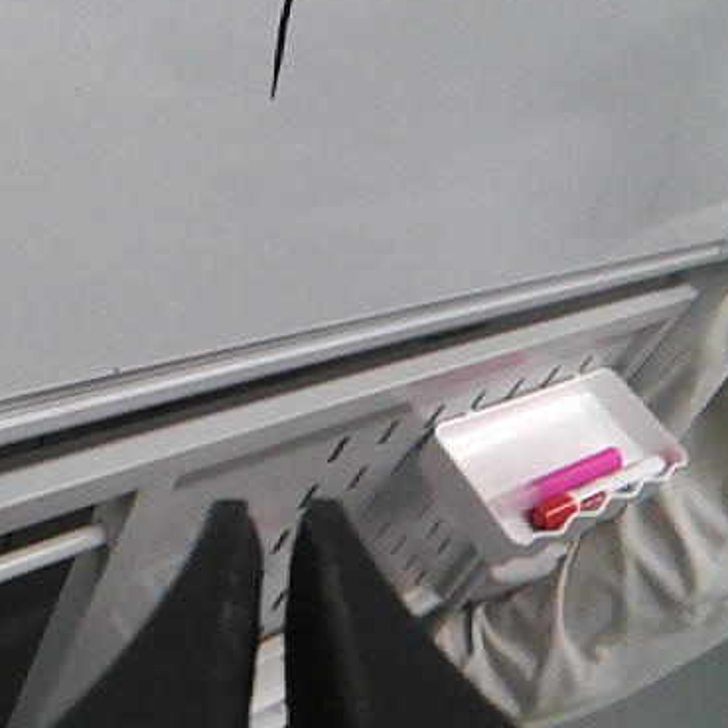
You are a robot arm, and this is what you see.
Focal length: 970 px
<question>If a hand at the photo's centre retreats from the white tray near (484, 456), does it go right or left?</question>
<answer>left</answer>
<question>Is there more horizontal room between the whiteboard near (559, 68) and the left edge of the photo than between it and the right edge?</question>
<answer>yes</answer>
